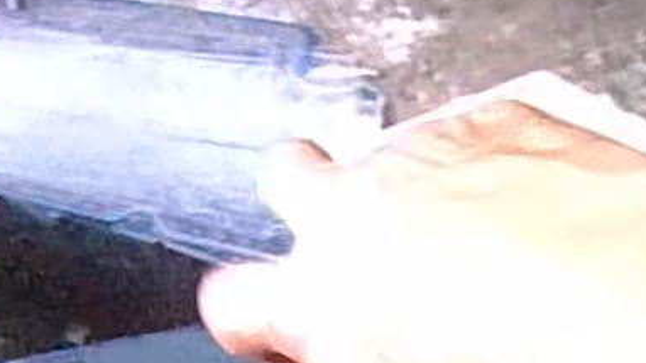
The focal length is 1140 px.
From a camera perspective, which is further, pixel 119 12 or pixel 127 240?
pixel 119 12

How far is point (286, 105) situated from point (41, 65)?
199 millimetres

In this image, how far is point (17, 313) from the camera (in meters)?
0.82

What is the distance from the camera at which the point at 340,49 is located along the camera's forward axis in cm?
91.4

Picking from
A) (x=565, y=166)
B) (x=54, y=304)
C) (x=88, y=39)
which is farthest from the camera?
(x=88, y=39)

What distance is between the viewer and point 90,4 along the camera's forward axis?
0.94 metres

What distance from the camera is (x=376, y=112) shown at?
34.74 inches

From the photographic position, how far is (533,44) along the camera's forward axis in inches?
35.99

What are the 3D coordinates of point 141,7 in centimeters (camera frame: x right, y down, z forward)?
(-15.0, -14.3, 93.4)

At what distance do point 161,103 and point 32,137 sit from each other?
10.2 cm

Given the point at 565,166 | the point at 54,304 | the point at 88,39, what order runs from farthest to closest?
the point at 88,39 > the point at 54,304 > the point at 565,166

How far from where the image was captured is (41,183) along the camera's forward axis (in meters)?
0.84

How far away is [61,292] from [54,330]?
0.03 metres

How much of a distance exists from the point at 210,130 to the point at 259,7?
0.12 meters

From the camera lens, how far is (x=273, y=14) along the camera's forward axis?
0.93 metres

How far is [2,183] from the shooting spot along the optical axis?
0.84m

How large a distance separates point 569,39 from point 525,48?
3.7cm

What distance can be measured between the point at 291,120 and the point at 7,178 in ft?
0.72

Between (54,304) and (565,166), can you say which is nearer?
(565,166)

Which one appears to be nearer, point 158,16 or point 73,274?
point 73,274

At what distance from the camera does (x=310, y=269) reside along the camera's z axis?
0.27 metres

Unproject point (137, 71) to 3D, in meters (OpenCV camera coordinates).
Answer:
(-0.147, -0.087, 0.899)

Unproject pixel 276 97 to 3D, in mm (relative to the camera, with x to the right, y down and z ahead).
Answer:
(-37, -66, 890)
